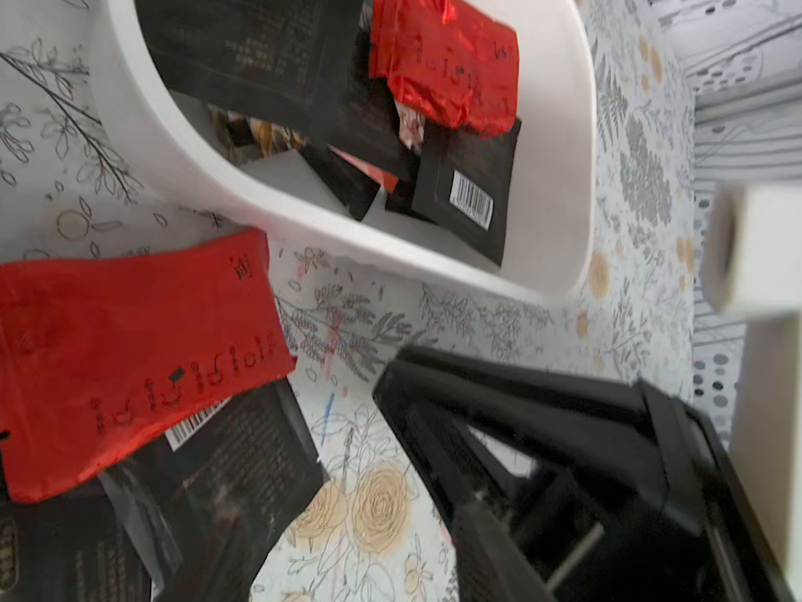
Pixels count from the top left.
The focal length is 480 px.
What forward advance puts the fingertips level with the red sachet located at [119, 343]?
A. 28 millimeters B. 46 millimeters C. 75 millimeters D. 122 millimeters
B. 46 millimeters
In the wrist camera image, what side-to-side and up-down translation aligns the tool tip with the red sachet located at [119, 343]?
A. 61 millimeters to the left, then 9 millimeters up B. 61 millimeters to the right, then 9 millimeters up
A. 61 millimeters to the left, then 9 millimeters up
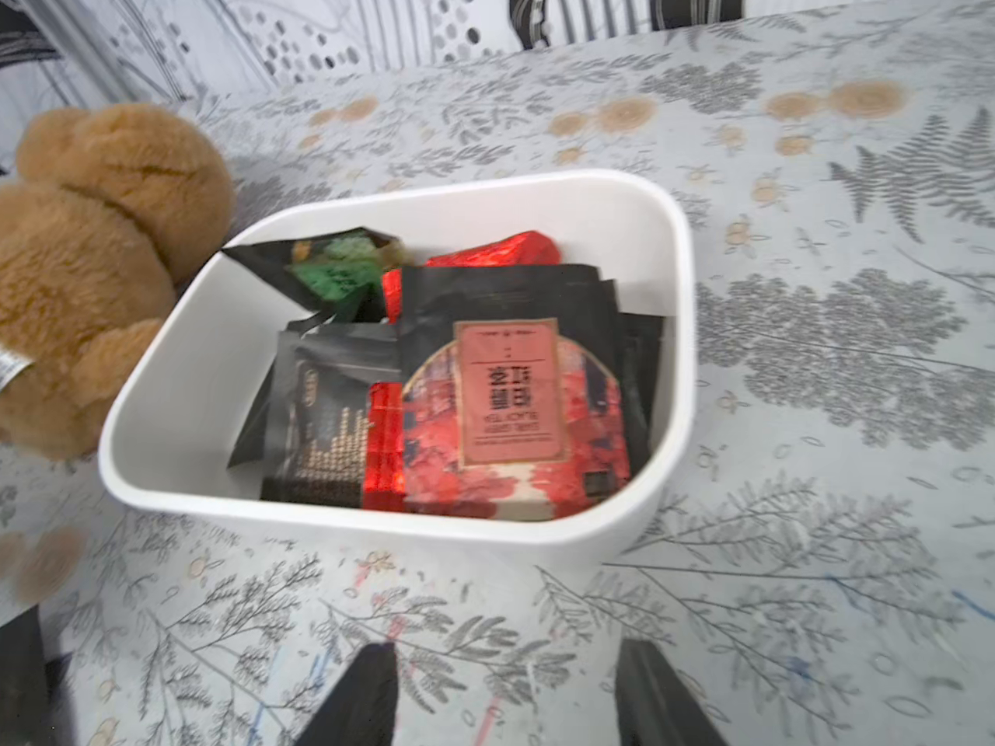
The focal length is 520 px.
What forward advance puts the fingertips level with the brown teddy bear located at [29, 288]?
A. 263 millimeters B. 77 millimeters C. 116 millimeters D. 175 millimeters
D. 175 millimeters
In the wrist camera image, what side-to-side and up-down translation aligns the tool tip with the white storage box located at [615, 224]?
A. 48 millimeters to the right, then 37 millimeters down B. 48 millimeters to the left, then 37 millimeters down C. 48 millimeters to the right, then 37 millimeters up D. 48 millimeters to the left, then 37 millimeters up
C. 48 millimeters to the right, then 37 millimeters up
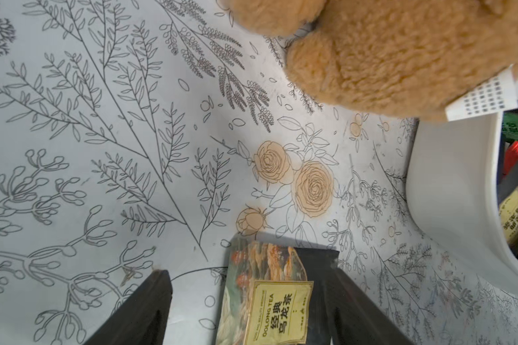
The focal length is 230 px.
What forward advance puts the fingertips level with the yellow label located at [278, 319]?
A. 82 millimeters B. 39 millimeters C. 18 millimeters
C. 18 millimeters
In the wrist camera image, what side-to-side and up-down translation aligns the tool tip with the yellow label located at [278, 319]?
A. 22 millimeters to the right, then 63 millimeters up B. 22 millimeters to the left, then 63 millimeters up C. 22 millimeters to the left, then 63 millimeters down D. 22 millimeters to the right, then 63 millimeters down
D. 22 millimeters to the right, then 63 millimeters down
